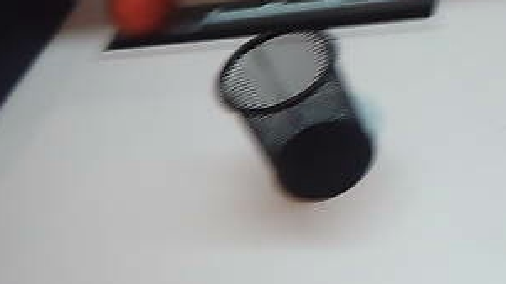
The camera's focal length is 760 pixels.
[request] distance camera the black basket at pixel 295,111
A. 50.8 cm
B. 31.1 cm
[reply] A
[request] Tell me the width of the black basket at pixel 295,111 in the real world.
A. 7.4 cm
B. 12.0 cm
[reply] A
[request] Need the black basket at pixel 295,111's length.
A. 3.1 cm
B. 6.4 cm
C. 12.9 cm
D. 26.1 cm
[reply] C
